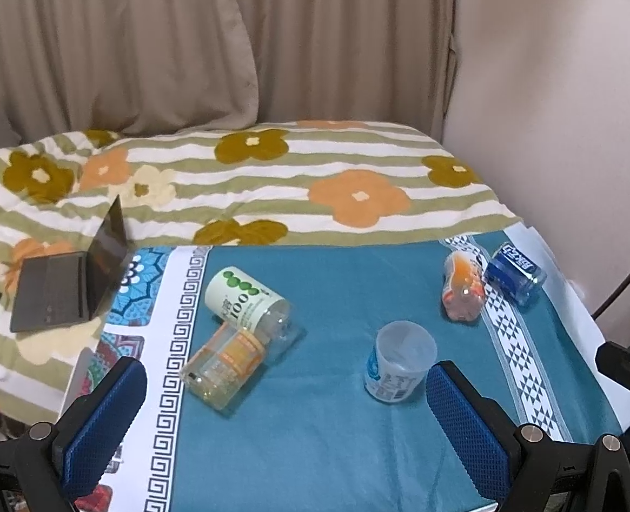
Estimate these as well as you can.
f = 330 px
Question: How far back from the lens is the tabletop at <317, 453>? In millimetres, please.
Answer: Depth: 292 mm.

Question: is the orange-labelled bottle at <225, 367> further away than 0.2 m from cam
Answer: yes

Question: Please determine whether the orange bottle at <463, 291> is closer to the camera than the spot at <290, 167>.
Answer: yes

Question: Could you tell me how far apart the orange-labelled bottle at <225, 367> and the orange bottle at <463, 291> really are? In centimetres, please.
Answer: I get 29.7 cm.

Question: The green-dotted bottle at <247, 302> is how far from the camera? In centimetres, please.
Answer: 35.7 cm or so.

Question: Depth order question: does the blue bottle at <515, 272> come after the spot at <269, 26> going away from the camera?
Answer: no

